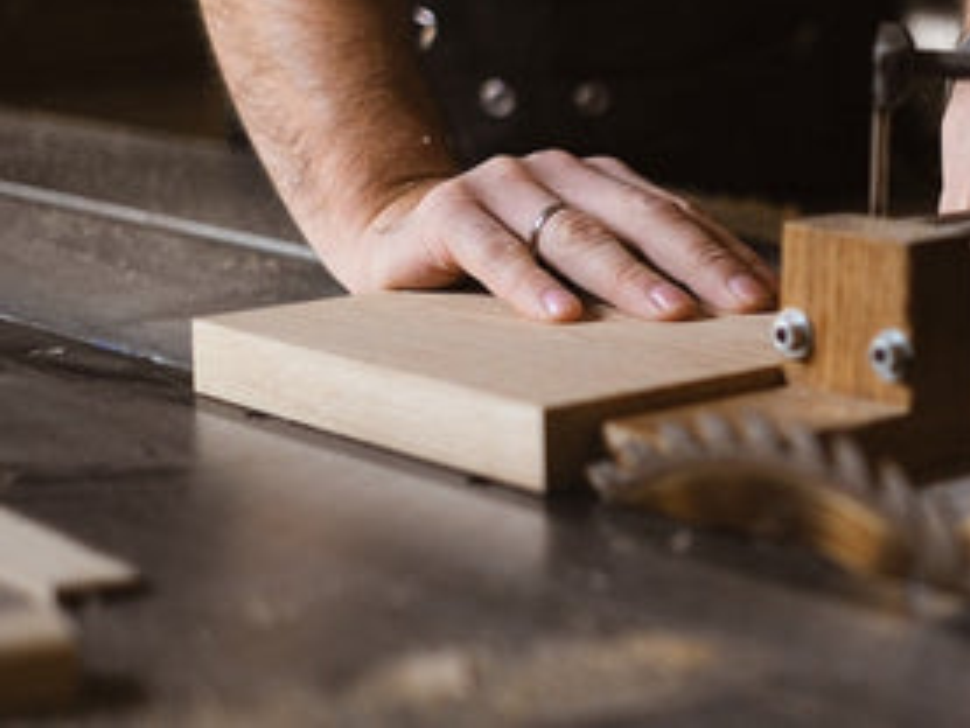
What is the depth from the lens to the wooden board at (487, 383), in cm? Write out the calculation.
Edges: (191, 342), (776, 383)
Real size across the view ≈ 22.6 cm
Apparent size = √((776 − 191)² + (383 − 342)²) = 586 px
Focal length ≈ 3860 px
Depth = focal length × real size ÷ apparent size = 3860 × 22.6 ÷ 586 = 148.9 cm
